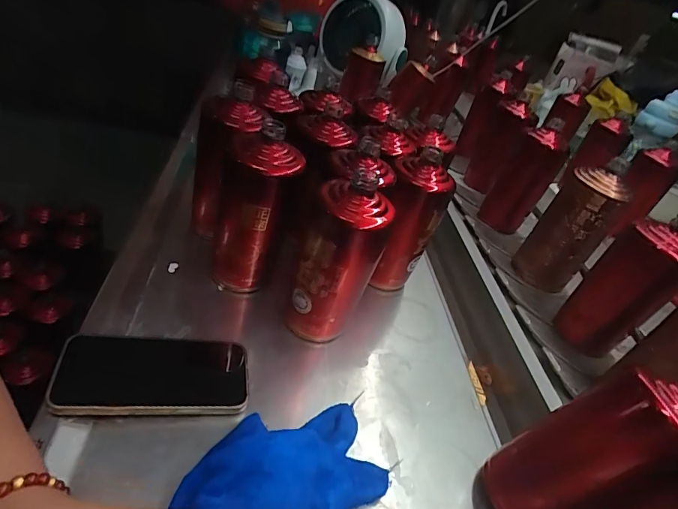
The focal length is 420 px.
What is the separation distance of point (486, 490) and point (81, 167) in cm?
181.5

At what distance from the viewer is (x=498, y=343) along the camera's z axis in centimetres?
55.9

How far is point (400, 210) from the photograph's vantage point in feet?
1.690

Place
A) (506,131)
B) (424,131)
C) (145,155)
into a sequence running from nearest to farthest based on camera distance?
(424,131)
(506,131)
(145,155)

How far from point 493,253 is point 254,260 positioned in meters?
0.394

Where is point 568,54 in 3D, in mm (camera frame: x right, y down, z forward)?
(685, -597, 1270)

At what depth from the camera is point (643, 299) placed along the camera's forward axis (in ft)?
1.582

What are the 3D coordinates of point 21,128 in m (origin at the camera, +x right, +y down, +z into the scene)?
(-1.204, -0.479, 1.610)

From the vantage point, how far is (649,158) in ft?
2.371

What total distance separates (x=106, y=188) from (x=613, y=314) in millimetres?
1793

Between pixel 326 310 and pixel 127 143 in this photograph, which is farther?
pixel 127 143

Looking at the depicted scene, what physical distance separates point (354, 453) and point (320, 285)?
0.158 meters

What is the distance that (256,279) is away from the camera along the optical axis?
0.504m

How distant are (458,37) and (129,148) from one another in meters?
1.266

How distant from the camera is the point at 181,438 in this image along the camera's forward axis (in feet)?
1.205

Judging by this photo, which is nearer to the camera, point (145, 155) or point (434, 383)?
point (434, 383)

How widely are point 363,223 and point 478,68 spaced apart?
80.4cm

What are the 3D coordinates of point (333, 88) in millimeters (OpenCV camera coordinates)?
(-8, -233, 596)

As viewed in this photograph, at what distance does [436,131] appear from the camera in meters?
0.591

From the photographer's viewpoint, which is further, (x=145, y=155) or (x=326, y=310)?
(x=145, y=155)

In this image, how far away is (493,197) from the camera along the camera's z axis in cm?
75.7

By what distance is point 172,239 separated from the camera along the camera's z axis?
53.6 centimetres

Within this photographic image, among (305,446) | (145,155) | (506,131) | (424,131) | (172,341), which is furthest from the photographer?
(145,155)
